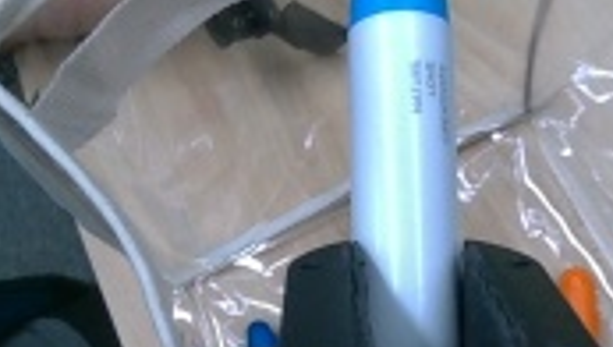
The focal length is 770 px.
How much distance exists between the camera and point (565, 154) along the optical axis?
0.375 meters

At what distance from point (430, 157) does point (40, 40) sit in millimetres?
399

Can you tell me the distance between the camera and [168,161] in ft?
1.362

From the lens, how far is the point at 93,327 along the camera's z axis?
1.574 feet

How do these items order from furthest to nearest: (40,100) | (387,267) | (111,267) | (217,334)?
(111,267) → (217,334) → (40,100) → (387,267)

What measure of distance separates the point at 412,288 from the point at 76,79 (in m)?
0.166

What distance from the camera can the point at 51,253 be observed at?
1.162 meters

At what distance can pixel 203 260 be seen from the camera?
38.3 cm

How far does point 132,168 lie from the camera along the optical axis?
1.370 feet

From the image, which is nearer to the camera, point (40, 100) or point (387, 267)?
point (387, 267)

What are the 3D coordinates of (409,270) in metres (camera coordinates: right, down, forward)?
(0.013, 0.012, 0.096)

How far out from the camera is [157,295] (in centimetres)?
16.4

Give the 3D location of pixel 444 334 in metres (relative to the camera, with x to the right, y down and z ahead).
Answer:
(0.017, 0.020, 0.094)

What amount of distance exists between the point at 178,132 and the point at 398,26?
325 millimetres

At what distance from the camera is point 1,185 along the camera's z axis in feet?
4.018

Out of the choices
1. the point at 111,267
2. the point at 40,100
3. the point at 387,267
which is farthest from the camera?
the point at 111,267

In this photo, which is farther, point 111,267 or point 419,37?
point 111,267

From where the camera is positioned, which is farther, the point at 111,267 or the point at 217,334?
the point at 111,267

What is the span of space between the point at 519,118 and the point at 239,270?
0.522 feet

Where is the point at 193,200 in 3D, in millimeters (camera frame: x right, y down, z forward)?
(-58, 15, 402)

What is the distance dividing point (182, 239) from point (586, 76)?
221 mm

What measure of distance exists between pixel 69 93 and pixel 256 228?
167mm

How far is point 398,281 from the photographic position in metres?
0.096
